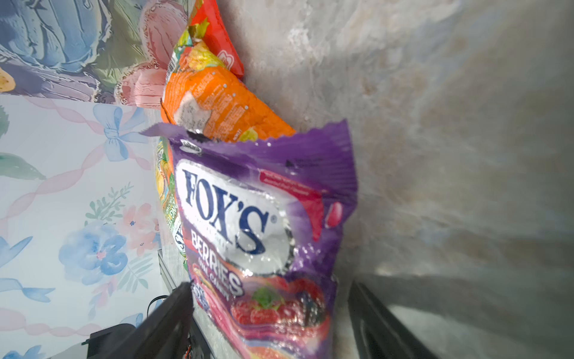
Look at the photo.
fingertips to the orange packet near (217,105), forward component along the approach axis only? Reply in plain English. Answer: About 6.9 centimetres, forward only.
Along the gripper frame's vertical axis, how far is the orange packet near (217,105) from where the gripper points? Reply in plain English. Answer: 7.0 centimetres up.
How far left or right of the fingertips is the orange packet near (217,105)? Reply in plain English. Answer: 3.2 centimetres left, approximately.
